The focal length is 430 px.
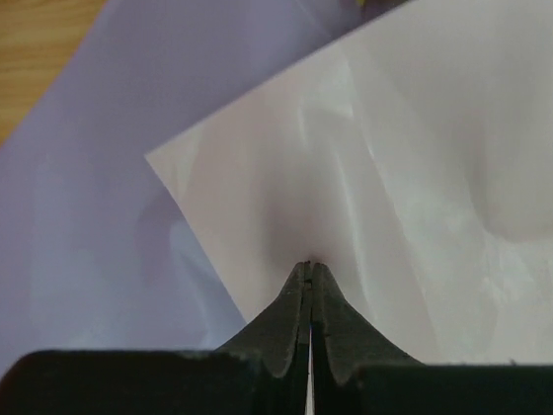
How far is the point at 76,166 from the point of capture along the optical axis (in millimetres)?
192

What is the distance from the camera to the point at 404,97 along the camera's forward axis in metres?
0.166

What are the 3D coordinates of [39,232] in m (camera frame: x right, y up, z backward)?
(-0.103, -0.011, -0.195)

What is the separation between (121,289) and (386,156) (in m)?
0.128

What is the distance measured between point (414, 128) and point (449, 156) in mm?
18

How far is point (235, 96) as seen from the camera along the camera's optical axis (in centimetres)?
18.1

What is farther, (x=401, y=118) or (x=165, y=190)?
(x=165, y=190)

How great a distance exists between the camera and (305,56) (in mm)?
173

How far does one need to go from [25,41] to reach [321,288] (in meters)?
0.165

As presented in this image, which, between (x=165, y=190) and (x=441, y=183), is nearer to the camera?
(x=441, y=183)

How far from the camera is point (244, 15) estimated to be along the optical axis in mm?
177

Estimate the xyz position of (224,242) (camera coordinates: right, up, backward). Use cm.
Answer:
(-2.2, -1.5, -18.5)

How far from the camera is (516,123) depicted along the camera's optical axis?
0.157 metres

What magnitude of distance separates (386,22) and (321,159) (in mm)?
59

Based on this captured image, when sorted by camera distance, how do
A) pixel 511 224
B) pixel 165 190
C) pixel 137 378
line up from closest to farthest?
pixel 137 378 → pixel 511 224 → pixel 165 190

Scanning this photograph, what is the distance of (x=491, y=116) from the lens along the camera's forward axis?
15.9cm

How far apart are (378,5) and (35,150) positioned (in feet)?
0.513

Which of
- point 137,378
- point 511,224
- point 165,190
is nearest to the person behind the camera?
point 137,378

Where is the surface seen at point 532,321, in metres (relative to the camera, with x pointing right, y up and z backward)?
(0.104, -0.046, -0.162)

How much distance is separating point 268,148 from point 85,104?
0.081 meters

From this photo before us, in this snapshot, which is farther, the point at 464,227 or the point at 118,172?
the point at 118,172

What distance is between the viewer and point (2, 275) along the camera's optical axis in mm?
198

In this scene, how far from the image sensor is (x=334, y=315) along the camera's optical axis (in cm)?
9.5
